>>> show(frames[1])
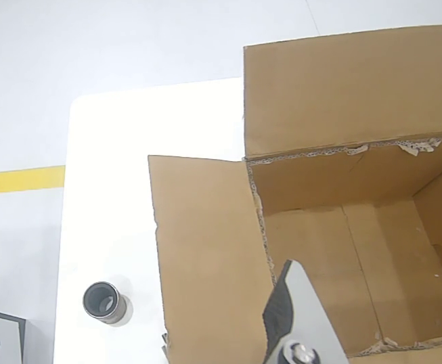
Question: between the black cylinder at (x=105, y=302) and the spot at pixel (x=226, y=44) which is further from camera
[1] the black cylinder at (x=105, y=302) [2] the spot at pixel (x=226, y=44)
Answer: [2]

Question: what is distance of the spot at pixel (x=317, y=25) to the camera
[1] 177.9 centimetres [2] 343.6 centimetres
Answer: [1]

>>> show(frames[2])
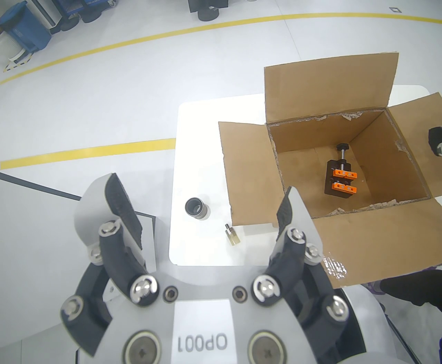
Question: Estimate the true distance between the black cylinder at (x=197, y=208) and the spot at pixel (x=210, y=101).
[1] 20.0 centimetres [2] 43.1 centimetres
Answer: [2]

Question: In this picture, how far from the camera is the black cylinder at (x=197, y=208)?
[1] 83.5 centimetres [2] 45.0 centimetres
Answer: [2]

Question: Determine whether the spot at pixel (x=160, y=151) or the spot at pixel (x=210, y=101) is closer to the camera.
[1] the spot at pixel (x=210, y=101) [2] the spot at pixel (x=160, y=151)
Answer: [1]

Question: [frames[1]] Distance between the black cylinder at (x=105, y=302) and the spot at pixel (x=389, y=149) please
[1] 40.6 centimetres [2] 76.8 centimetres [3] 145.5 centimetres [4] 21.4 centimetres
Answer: [1]

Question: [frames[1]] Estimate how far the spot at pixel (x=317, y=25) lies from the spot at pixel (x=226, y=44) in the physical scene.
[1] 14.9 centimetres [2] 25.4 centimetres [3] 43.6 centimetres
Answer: [3]

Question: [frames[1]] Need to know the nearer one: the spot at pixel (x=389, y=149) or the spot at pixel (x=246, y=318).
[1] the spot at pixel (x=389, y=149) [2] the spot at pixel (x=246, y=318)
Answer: [2]

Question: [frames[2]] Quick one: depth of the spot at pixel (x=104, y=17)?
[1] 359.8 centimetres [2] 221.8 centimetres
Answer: [2]

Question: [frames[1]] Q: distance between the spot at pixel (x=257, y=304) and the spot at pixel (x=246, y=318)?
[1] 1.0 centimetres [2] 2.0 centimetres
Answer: [2]

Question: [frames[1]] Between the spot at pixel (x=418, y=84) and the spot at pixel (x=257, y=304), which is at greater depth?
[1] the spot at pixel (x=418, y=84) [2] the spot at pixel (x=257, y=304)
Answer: [1]

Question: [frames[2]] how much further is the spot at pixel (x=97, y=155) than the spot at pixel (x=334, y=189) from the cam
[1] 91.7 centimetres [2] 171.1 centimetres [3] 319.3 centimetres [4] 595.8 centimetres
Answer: [1]

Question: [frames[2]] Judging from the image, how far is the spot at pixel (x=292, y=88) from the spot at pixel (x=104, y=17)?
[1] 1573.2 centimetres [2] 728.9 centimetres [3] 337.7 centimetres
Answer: [3]

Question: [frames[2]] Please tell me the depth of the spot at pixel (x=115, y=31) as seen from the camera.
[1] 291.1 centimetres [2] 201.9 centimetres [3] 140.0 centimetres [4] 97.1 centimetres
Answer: [2]

